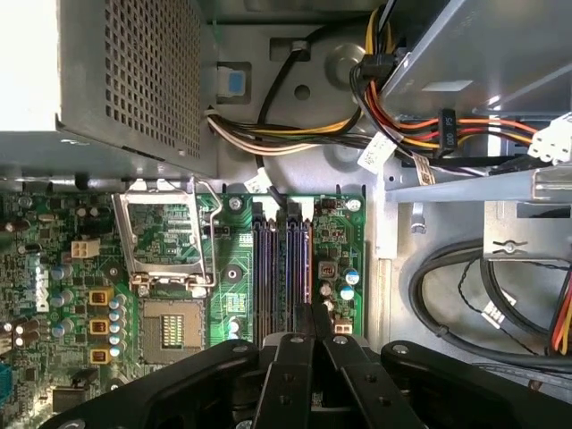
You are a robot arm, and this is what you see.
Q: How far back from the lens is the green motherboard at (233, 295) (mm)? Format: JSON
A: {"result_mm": 220}
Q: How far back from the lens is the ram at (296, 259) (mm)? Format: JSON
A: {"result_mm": 212}
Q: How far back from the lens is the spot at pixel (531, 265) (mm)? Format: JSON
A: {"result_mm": 225}
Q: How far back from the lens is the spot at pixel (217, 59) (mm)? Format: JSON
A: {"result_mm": 221}
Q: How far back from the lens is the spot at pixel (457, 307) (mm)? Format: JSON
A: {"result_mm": 231}
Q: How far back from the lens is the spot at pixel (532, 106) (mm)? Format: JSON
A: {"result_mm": 185}
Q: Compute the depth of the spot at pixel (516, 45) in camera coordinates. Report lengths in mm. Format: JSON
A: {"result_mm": 114}
